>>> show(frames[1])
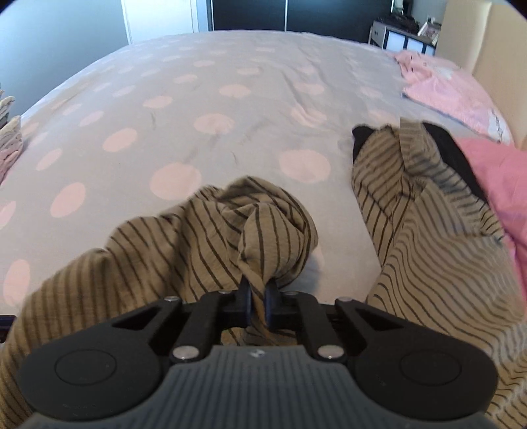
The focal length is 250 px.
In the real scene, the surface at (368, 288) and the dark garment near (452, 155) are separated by 10.7 inches, point to point.
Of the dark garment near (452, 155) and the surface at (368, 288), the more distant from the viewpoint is the dark garment near (452, 155).
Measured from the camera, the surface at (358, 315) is 2.9 inches away.
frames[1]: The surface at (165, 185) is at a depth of 12.1 inches.
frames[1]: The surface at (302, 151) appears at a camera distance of 13.9 inches.
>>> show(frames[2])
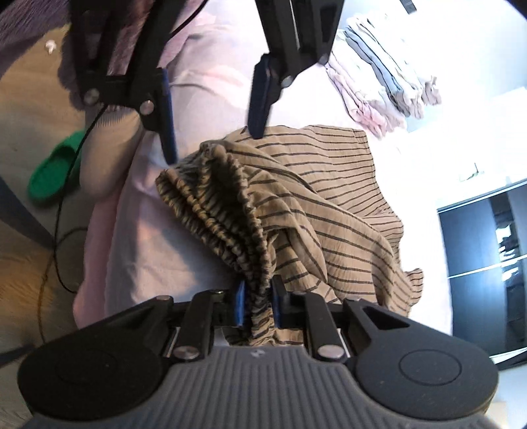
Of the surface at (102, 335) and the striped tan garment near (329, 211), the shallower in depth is the surface at (102, 335).
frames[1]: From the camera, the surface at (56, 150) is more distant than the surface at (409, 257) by 6.7 inches.
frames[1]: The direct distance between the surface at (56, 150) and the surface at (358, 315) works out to 23.5 inches.
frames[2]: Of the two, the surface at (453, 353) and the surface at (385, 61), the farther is the surface at (385, 61).
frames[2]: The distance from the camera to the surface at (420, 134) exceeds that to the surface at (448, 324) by 51.4 inches.
